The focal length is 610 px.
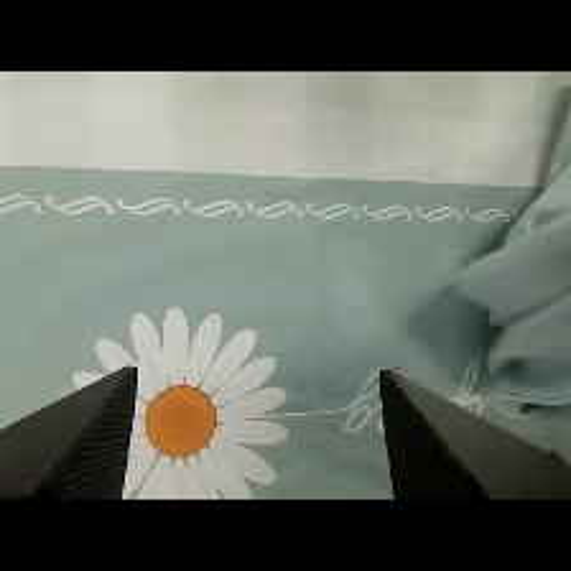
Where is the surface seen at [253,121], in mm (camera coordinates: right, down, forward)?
(-7, -97, 339)

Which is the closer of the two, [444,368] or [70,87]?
[70,87]

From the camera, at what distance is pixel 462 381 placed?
378 millimetres

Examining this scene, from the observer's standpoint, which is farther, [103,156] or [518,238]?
[518,238]

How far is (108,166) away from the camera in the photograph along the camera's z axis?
31.6cm

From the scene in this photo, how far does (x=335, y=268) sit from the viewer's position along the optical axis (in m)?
0.353

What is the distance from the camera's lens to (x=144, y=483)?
31.9 centimetres

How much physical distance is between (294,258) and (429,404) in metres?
0.246

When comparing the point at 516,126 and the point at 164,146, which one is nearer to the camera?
the point at 164,146

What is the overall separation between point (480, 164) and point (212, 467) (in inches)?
9.67

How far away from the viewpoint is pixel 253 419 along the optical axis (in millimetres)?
337

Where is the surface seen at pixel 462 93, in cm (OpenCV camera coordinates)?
(12.2, -12.6, 38.0)

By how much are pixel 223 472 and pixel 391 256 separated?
0.518ft

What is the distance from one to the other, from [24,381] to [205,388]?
0.091m

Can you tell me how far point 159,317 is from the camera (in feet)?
1.055

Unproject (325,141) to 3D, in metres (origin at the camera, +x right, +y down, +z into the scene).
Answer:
(0.034, -0.089, 0.352)

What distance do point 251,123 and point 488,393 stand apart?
220 mm

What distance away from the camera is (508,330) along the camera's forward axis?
0.389 metres

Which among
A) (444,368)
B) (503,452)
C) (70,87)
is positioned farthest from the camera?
(444,368)

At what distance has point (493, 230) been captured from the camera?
387 millimetres

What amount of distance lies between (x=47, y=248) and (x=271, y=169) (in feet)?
0.417

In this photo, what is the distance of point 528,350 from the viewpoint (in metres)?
0.393

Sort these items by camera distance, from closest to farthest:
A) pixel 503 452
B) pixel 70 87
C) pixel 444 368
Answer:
pixel 503 452
pixel 70 87
pixel 444 368
